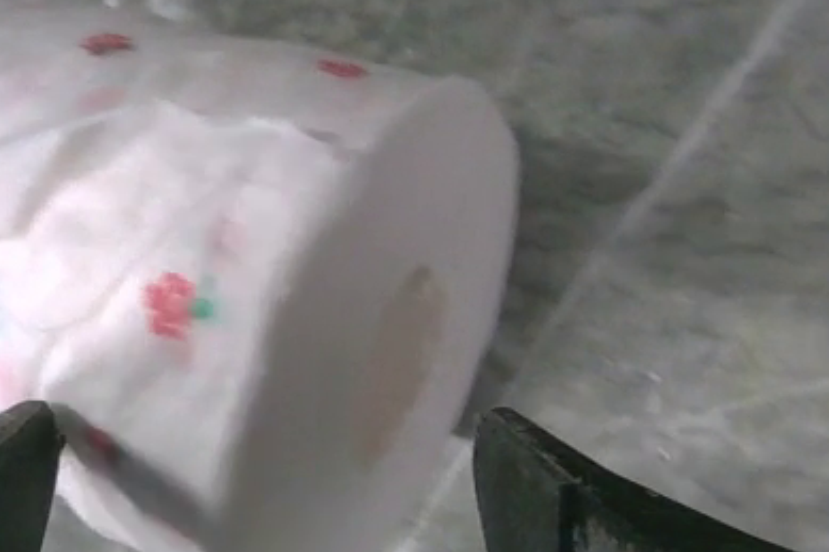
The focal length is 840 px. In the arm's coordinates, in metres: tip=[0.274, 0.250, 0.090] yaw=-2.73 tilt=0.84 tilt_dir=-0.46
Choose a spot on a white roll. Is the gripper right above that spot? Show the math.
White roll: pixel (222, 248)
Spot straight below the gripper: (279, 412)
Gap right in the image ≈ 0.001 m
Gap up in the image ≈ 0.033 m
Image right, in the arm's axes = (cos(yaw), sin(yaw)) = (cos(-2.73), sin(-2.73)) = (-0.916, -0.400)
Image up, in the arm's axes = (-sin(yaw), cos(yaw)) = (0.400, -0.916)
Move = gap right × image right + gap up × image up = 0.001 × (-0.916, -0.400) + 0.033 × (0.400, -0.916) = (0.012, -0.031) m
Goal = tip + move = (0.274, 0.250) + (0.012, -0.031) = (0.286, 0.219) m
Length of the move = √(0.012² + (-0.031)²) = 0.033 m
Lined up (within 0.02 m)? 0.033 ≥ 0.02, so no
